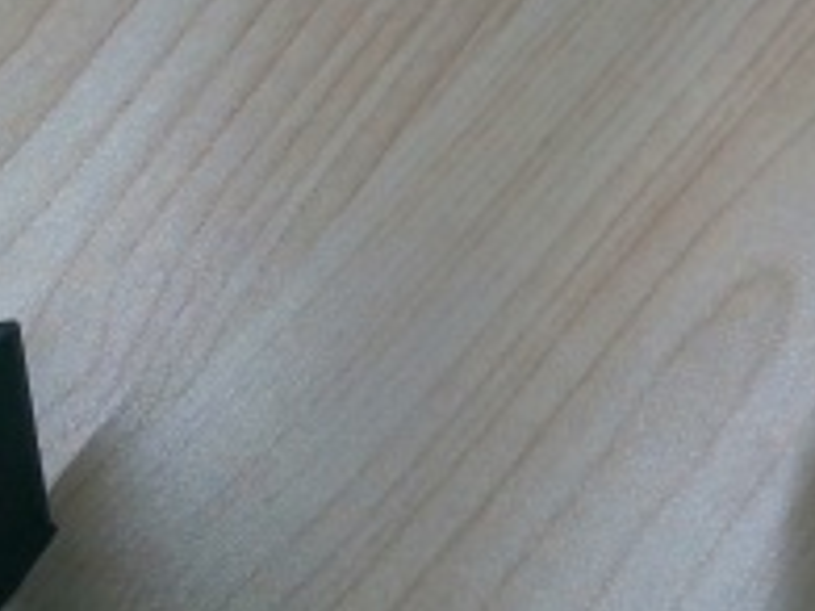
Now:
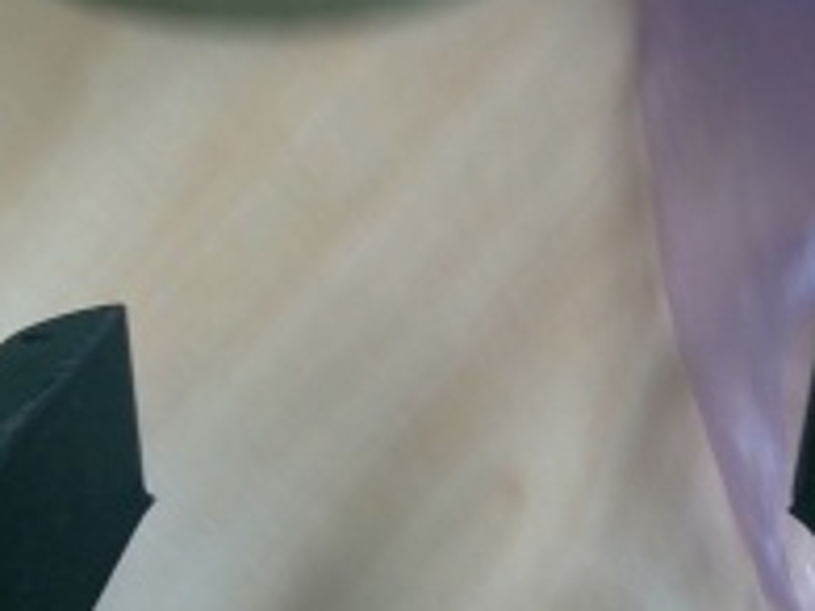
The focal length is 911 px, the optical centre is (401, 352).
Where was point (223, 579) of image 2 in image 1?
[419, 386]
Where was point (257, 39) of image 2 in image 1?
out of view
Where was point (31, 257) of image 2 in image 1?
out of view
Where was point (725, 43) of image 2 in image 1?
out of view
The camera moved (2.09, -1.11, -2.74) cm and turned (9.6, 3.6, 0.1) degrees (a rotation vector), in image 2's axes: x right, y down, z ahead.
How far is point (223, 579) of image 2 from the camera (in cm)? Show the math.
Same point in image 1: (419, 386)
Lens distortion: small
Without the rotation = (419, 386) rotated by (-9.6, -3.6, -0.1) degrees = (362, 541)
Parallax in x = 362 - 223 = 139 px
Pixels from centre = 362 - 401 = -39 px
Depth = (focal length * move right - pixels from centre * move ahead) / parallax = (911 * 2.09 - (-39) * (-2.74)) / 139 = (1903.99 - 106.86) / 139 = 1797.13 / 139 = 12.9 cm
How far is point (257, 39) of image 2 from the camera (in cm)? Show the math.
Same point in image 1: out of view, so can't triangulate
Depth ≈ 19.4 cm
